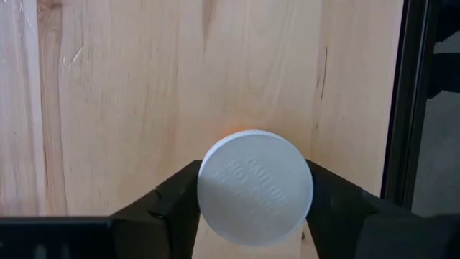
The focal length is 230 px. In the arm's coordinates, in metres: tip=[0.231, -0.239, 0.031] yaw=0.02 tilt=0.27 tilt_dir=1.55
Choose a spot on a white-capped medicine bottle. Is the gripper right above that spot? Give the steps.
White-capped medicine bottle: pixel (254, 188)
Going straight down, the gripper lands at: (253, 171)
Offset right in the image ≈ -0.002 m
Offset up in the image ≈ 0.000 m
Image right, in the arm's axes = (cos(yaw), sin(yaw)) = (cos(0.02), sin(0.02)) = (1.000, 0.020)
Image up, in the arm's axes = (-sin(yaw), cos(yaw)) = (-0.020, 1.000)
Move = offset right · image right + offset up · image up = -0.002 · (1.000, 0.020) + 0.000 · (-0.020, 1.000) = (-0.002, 0.000) m
Goal = tip + move = (0.231, -0.239) + (-0.002, 0.000) = (0.229, -0.239) m
Length of the move = √((-0.002)² + 0.000²) = 0.002 m
Lined up (within 0.02 m)? 0.002 < 0.02, so yes
